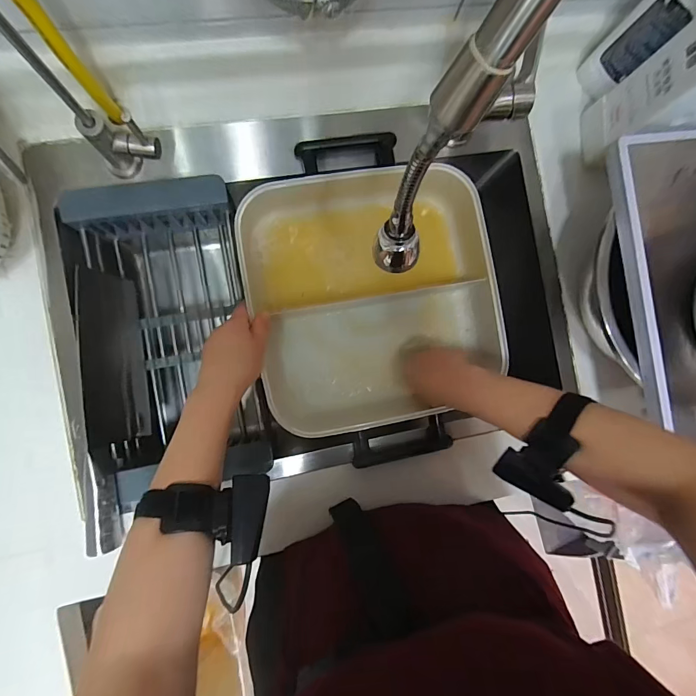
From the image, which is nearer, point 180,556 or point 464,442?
point 180,556

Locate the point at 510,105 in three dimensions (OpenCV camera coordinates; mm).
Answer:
(192, -286, 449)

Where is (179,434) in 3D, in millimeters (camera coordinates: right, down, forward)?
(-149, 76, 338)

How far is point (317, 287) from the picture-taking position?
1.727 ft

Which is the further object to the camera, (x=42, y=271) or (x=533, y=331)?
(x=533, y=331)

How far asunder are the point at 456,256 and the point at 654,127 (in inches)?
10.10

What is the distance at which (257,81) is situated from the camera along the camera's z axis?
1.531 feet

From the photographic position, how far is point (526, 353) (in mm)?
567

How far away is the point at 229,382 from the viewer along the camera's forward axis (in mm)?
367

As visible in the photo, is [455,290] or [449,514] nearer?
[449,514]

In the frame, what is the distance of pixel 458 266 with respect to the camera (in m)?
0.55

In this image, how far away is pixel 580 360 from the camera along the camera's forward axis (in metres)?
0.53

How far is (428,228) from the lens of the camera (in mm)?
553

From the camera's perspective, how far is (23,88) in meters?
0.43

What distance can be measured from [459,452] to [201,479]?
329mm

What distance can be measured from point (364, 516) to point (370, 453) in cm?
7.6

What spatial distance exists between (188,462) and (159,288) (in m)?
0.41

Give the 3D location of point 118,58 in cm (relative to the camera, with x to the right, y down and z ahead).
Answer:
(-25.1, -31.6, 41.7)

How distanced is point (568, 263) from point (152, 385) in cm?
60.0

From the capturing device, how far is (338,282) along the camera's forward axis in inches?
21.02

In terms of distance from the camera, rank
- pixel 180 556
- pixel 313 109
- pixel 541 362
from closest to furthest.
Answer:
pixel 180 556 < pixel 313 109 < pixel 541 362

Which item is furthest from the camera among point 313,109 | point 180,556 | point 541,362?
point 541,362

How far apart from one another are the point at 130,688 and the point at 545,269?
0.59m
